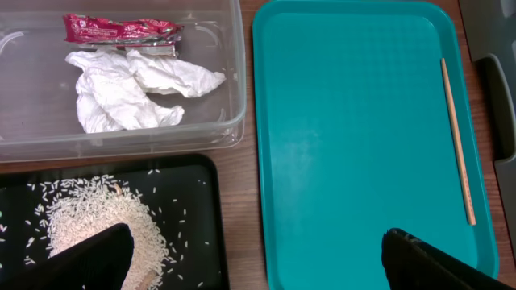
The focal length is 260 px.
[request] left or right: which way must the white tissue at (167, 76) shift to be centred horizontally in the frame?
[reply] right
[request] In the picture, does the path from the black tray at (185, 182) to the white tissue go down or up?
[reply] up
